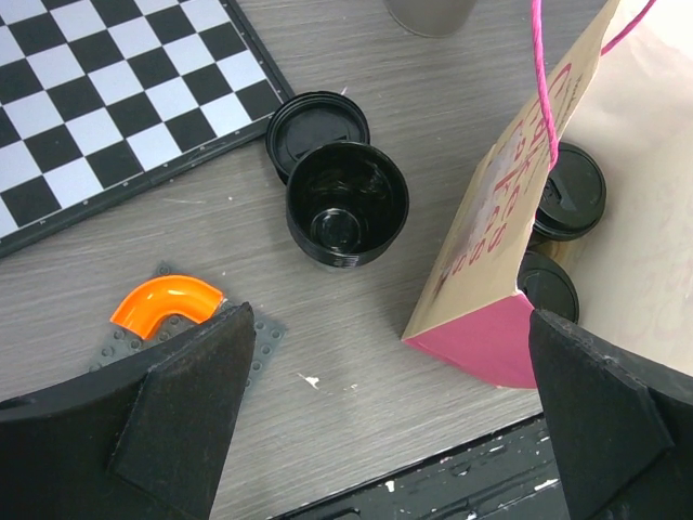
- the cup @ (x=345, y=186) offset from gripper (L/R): Left by 0.04 metres
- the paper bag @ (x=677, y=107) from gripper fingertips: 0.30 metres
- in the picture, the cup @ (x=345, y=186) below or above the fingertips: Above
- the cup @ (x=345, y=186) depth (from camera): 0.40 metres
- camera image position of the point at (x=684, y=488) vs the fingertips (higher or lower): Lower
